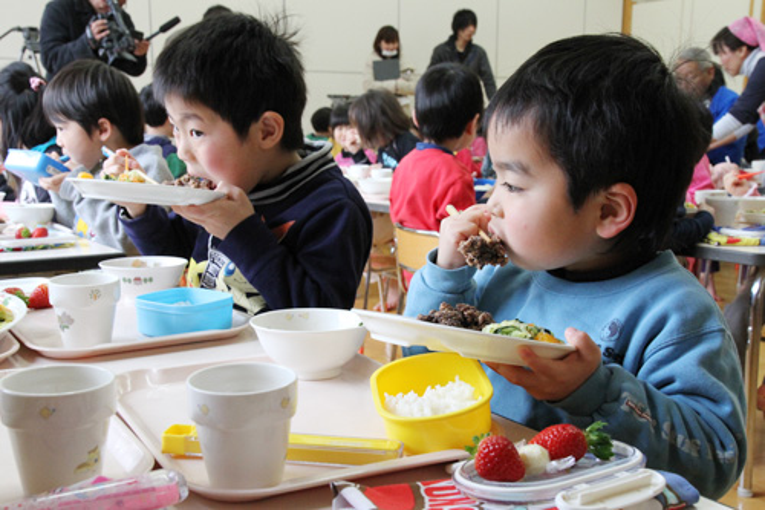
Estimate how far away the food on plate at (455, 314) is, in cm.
89.1
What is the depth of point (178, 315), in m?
1.197
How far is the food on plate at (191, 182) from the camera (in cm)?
160.4
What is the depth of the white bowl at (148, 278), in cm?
141.8
